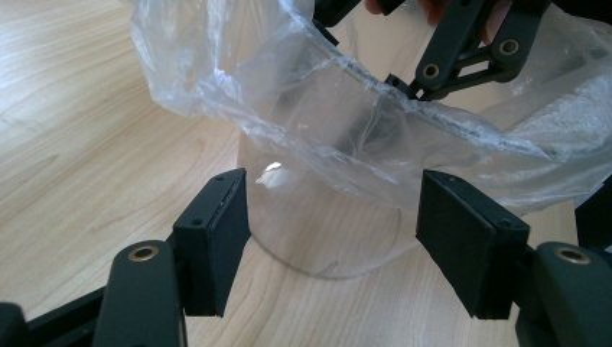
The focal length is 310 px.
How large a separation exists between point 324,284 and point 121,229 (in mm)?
135

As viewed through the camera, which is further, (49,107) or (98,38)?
(98,38)

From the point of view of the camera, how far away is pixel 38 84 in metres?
0.233

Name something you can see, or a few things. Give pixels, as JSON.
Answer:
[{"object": "container", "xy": [325, 233]}]

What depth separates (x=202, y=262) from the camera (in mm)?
72

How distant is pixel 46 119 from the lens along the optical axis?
0.219 metres

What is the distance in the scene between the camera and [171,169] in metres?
0.226

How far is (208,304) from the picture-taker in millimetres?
75

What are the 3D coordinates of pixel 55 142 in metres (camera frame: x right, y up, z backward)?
(-0.171, 0.021, -0.212)

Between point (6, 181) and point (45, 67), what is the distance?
10.5cm

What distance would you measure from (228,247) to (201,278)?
0.040ft

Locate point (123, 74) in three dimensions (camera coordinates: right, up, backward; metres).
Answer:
(-0.154, 0.083, -0.262)

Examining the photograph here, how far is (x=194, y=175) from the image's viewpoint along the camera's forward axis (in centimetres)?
22.9

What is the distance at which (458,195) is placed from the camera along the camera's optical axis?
80 millimetres

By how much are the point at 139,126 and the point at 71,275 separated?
114 millimetres

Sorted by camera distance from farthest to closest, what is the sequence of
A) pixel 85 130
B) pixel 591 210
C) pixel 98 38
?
1. pixel 591 210
2. pixel 98 38
3. pixel 85 130

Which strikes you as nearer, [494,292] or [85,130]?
[494,292]

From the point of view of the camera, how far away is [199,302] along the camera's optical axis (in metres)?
0.075
